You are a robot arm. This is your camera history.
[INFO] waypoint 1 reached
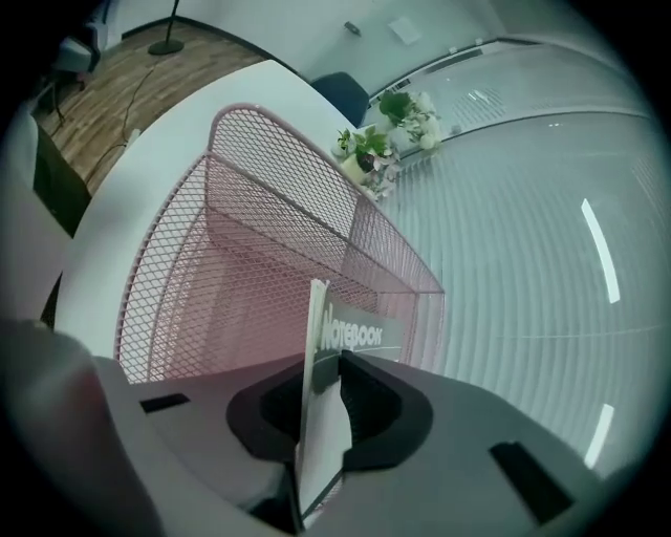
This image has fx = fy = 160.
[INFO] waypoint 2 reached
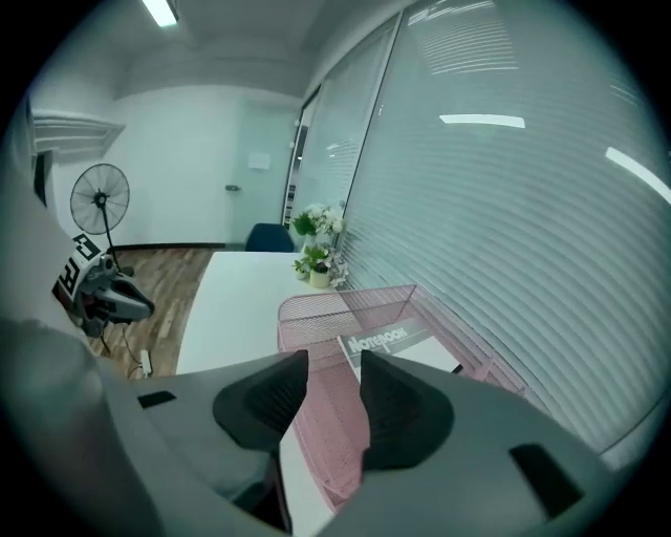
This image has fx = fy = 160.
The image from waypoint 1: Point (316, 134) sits 44 centimeters from the camera.
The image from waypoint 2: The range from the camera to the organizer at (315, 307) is 26 centimeters.
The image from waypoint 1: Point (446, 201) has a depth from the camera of 32 centimeters.
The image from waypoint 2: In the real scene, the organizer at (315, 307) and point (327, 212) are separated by 52 centimeters, point to point.
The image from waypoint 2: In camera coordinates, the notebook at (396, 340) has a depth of 25 centimeters.
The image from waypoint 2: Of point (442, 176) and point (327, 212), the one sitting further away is point (327, 212).
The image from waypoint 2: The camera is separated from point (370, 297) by 31 centimeters.
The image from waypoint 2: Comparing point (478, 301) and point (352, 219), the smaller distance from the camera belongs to point (478, 301).
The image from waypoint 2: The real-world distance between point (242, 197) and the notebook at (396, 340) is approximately 278 centimeters.
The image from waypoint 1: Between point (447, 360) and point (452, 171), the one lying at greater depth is point (452, 171).
